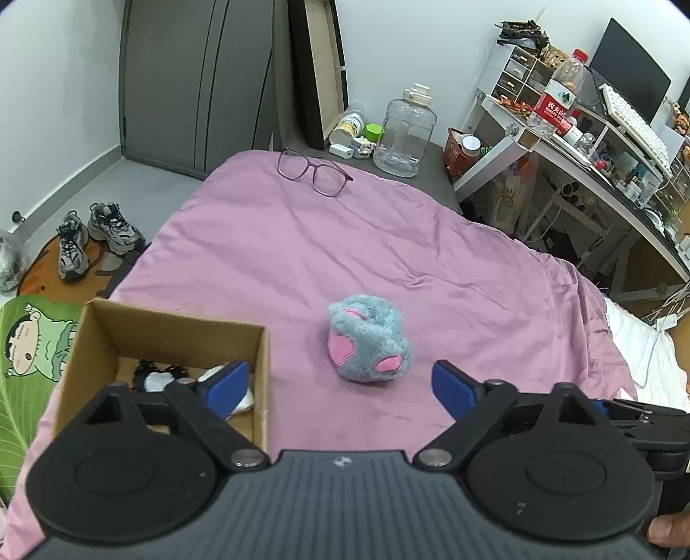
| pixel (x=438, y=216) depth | 560 mm |
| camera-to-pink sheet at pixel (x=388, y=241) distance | 481 mm |
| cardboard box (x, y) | (x=173, y=328) |
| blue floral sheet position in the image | not in frame |
